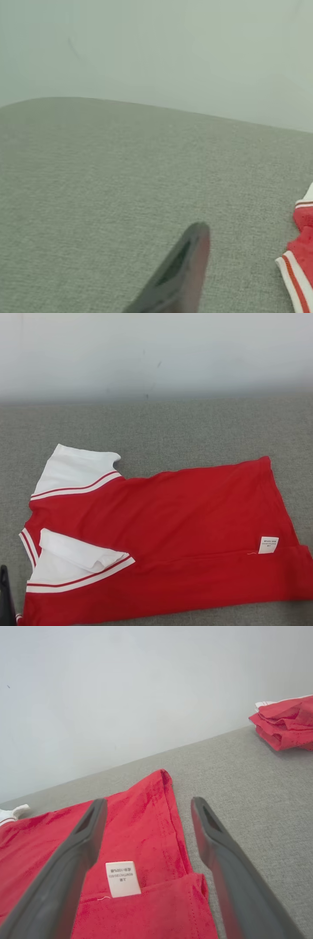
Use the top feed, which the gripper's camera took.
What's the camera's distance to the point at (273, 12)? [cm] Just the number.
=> 55.1
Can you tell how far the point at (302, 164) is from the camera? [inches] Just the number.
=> 13.8
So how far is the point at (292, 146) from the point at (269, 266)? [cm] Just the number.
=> 19.4
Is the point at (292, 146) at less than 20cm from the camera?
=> no
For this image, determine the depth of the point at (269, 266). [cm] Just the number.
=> 23.1
